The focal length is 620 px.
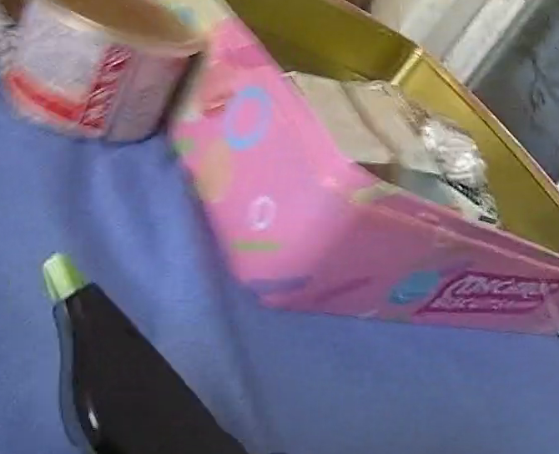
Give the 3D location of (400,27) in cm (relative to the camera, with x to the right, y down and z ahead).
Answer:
(14.1, -22.9, 68.0)

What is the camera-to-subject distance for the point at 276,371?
214 mm

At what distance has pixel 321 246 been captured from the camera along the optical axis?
0.226 metres

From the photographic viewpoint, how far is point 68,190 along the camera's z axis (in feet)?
0.734

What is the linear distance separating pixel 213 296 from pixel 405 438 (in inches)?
3.70

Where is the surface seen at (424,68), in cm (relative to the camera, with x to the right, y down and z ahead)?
(13.5, -14.9, 55.5)

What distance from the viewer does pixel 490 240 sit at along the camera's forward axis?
26.2 centimetres

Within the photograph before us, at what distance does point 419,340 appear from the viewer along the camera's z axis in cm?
28.7

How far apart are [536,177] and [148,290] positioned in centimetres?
35.3

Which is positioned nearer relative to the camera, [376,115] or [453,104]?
[376,115]

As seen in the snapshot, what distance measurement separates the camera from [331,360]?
0.782 ft

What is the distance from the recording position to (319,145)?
22.0 cm

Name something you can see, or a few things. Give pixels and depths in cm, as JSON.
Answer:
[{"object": "small can", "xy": [93, 77], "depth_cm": 24.5}, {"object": "open pink biscuit tin", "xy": [352, 219], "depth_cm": 21.9}]

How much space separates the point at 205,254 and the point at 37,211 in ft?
0.213

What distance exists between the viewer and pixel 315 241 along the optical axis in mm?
225

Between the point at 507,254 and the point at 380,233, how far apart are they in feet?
0.268

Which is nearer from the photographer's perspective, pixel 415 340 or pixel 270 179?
pixel 270 179

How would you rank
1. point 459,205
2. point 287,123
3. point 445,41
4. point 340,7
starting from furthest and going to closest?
point 445,41 > point 340,7 > point 459,205 > point 287,123
